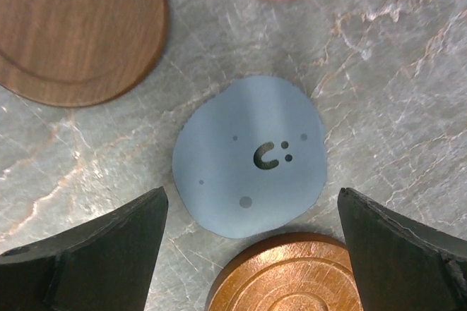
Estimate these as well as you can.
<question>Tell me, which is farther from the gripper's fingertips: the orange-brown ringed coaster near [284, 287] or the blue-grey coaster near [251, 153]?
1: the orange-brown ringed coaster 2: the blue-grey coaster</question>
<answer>1</answer>
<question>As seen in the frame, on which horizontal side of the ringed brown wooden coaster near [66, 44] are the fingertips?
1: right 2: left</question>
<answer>1</answer>
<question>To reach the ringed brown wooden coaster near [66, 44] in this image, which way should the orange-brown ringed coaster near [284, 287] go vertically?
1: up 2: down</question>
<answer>1</answer>
